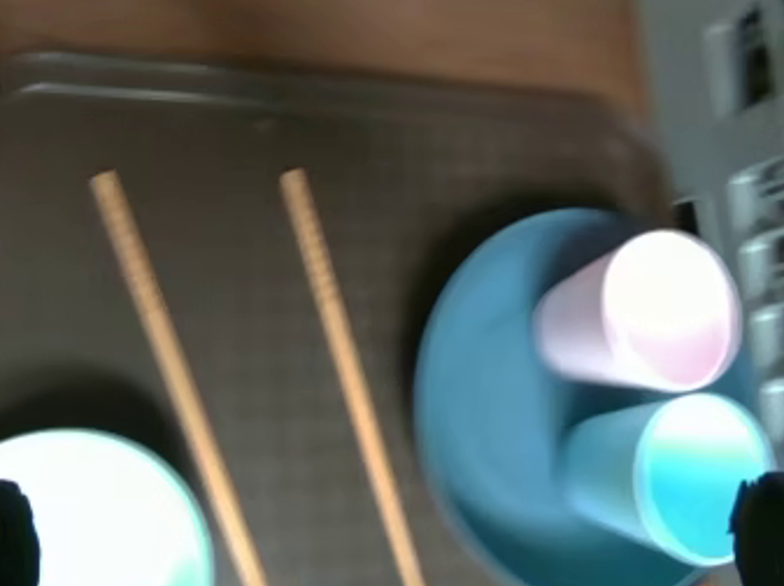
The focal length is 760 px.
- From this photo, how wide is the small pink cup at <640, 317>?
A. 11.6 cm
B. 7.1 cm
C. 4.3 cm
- B
